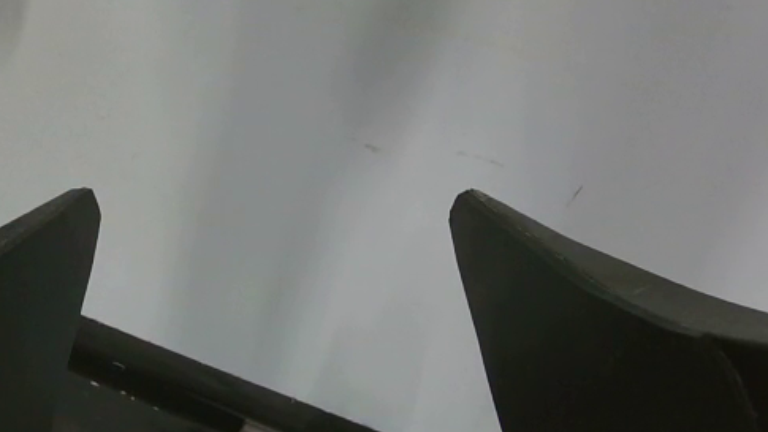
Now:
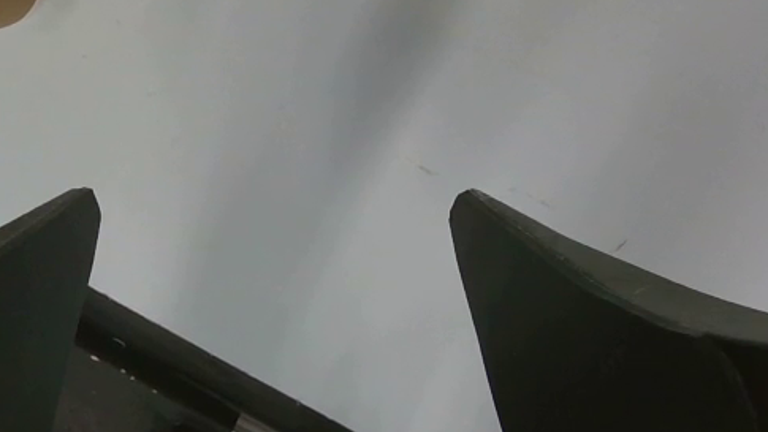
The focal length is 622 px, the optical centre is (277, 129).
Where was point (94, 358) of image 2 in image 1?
[94, 383]
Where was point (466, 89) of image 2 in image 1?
[397, 61]
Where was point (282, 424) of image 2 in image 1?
[287, 426]
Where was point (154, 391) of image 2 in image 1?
[157, 409]
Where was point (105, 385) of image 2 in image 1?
[110, 409]
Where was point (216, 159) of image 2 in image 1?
[173, 170]
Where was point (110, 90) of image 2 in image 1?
[65, 121]
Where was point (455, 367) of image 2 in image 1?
[442, 343]
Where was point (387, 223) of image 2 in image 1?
[347, 208]
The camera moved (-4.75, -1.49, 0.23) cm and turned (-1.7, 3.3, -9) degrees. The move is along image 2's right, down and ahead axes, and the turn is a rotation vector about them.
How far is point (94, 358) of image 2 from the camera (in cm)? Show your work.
In image 1: (94, 383)
Lens distortion: small
Without the rotation = (94, 383) rotated by (1.7, -3.3, 9) degrees = (20, 332)
Shift in x = 20 - 94 = -74 px
Pixels from centre = 20 - 277 = -257 px
Depth = (focal length * move right - pixels from centre * move ahead) / shift = (622 * (-4.75) - (-257) * 0.23) / (-74) = (-2954.5 - (-59.11)) / (-74) = -2895.39 / (-74) = 39.1 cm
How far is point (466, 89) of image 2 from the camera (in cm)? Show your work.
In image 1: (397, 61)
Lens distortion: small
Without the rotation = (397, 61) rotated by (1.7, -3.3, 9) degrees = (371, 60)
Shift in x = 371 - 466 = -95 px
Pixels from centre = 371 - 277 = 94 px
Depth = (focal length * move right - pixels from centre * move ahead) / shift = (622 * (-4.75) - 94 * 0.23) / (-95) = (-2954.5 - 21.62) / (-95) = -2976.12 / (-95) = 31.3 cm
